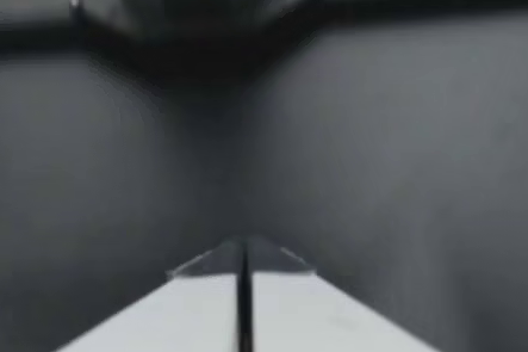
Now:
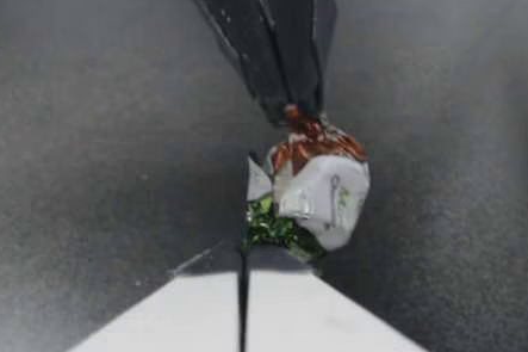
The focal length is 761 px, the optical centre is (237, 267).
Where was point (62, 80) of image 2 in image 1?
[29, 181]
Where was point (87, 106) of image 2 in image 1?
[50, 204]
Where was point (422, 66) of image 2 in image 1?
[362, 189]
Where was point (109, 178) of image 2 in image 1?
[62, 266]
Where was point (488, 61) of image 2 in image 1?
[420, 189]
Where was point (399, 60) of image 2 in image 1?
[342, 183]
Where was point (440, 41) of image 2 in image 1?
[378, 170]
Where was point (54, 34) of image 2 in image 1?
[27, 143]
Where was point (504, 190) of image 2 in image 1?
[434, 296]
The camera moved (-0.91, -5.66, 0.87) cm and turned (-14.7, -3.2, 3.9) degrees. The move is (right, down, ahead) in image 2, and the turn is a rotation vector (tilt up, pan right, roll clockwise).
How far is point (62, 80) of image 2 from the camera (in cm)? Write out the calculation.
Match in image 1: (29, 181)
Lens distortion: small
Corrected for the turn = (29, 181) rotated by (14.7, 3.2, -3.9) degrees = (50, -10)
Parallax in y = -10 - 80 = -90 px
Pixels from centre = -10 - 267 = -277 px
Depth = (focal length * move down - pixels from centre * move ahead) / parallax = (761 * (-5.66) - (-277) * 0.87) / (-90) = (-4307.26 - (-240.99)) / (-90) = -4066.27 / (-90) = 45.2 cm
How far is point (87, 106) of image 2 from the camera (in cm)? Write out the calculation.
Match in image 1: (50, 204)
Lens distortion: small
Corrected for the turn = (50, 204) rotated by (14.7, 3.2, -3.9) degrees = (75, 13)
Parallax in y = 13 - 106 = -93 px
Pixels from centre = 13 - 267 = -254 px
Depth = (focal length * move down - pixels from centre * move ahead) / parallax = (761 * (-5.66) - (-254) * 0.87) / (-93) = (-4307.26 - (-220.98)) / (-93) = -4086.28 / (-93) = 43.9 cm
